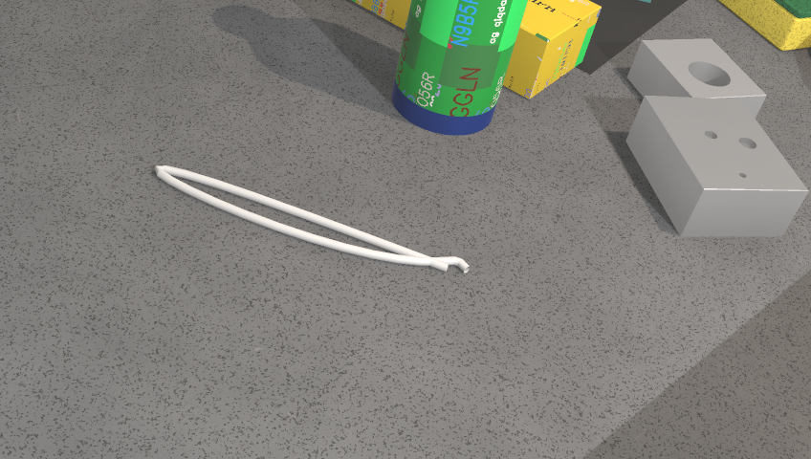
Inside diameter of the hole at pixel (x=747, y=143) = 0.01 metres
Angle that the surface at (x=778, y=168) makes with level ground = 0°
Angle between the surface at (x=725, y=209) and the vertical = 0°
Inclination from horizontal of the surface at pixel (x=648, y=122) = 90°
